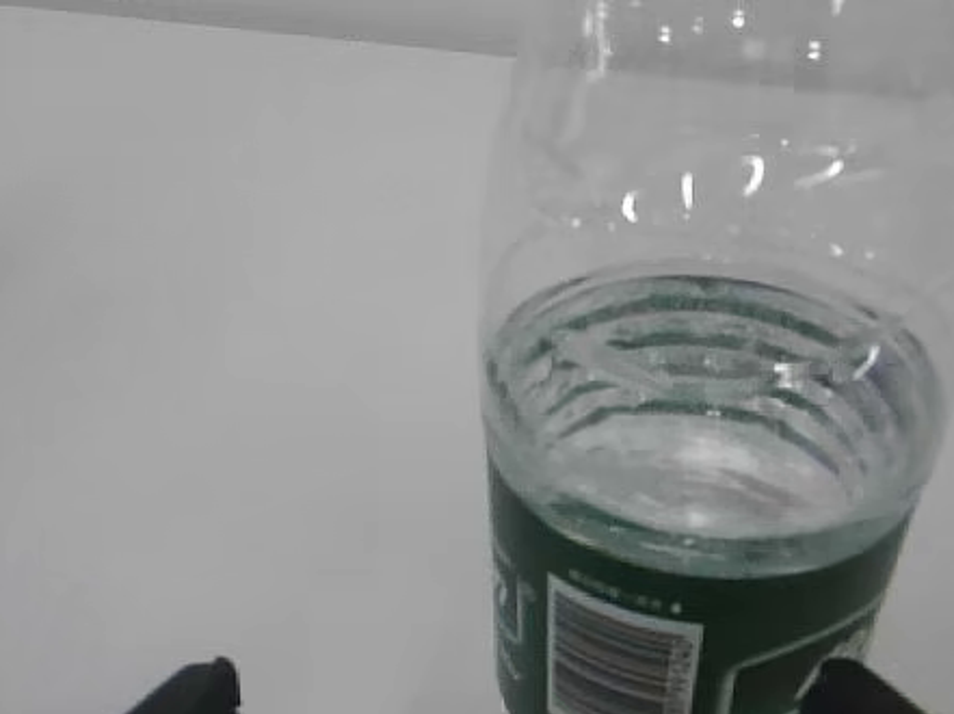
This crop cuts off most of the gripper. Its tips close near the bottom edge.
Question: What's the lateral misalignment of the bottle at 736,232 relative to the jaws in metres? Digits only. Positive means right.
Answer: 0.076

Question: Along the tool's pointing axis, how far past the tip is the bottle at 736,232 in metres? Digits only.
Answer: 0.237

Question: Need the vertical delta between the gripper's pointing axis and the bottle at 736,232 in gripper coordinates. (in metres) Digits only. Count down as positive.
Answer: -0.005

